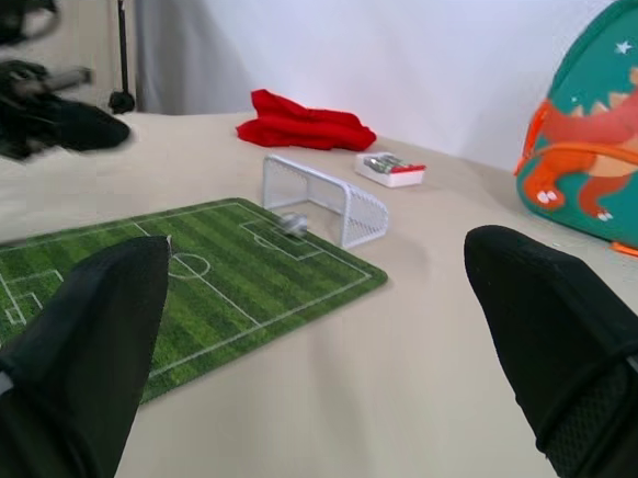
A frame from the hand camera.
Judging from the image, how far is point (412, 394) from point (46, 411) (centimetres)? 18.8 centimetres.
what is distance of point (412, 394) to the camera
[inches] 8.5 inches.
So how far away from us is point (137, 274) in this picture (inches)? 3.1 inches.
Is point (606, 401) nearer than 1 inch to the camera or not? No.
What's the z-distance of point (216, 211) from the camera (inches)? 15.7 inches.
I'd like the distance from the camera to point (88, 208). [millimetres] 371 millimetres.
